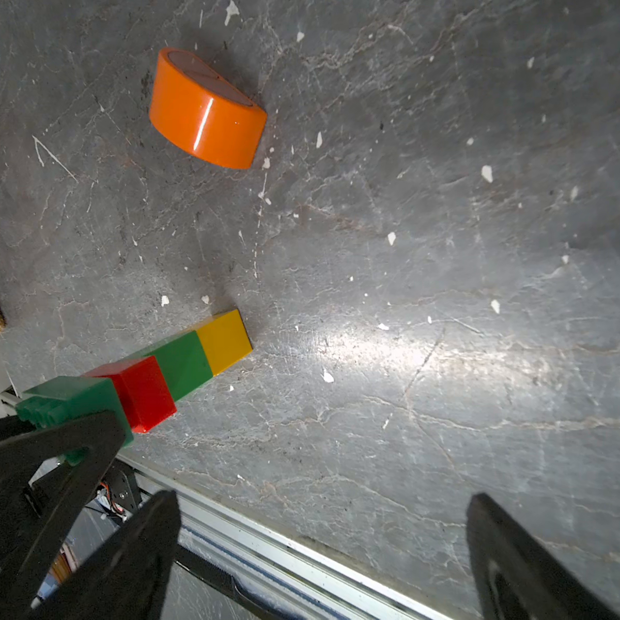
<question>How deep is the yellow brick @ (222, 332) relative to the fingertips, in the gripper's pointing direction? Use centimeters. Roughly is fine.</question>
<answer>Around 14 cm forward.</answer>
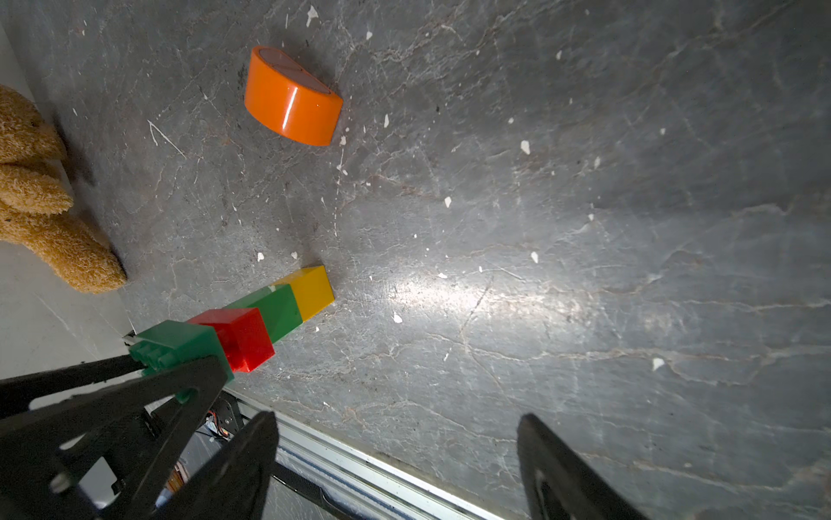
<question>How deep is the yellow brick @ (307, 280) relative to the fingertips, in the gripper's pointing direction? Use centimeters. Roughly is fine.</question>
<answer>Around 14 cm forward.</answer>
